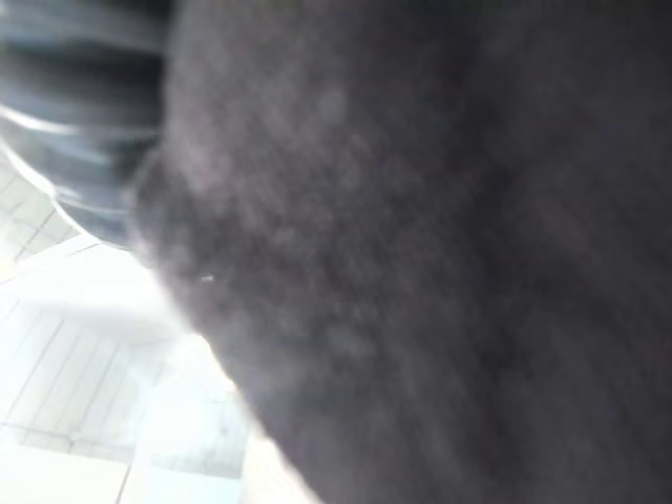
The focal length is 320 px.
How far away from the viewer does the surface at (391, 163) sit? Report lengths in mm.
71 mm

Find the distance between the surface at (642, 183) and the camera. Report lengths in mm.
59 mm

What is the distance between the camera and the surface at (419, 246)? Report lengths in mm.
71 mm

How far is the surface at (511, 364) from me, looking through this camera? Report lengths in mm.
65 mm

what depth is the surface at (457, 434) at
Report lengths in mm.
60 mm

